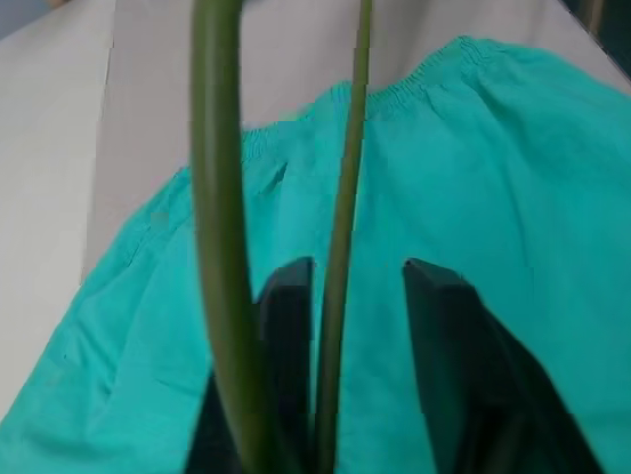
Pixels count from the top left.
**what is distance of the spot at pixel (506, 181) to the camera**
21.8 cm

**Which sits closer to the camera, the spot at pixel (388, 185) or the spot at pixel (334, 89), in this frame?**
the spot at pixel (388, 185)

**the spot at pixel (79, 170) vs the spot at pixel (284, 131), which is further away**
the spot at pixel (79, 170)

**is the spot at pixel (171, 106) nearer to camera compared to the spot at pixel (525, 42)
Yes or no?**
no

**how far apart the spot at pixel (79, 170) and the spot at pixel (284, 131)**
21.7 cm

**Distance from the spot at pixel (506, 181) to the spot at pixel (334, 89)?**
11.9 cm

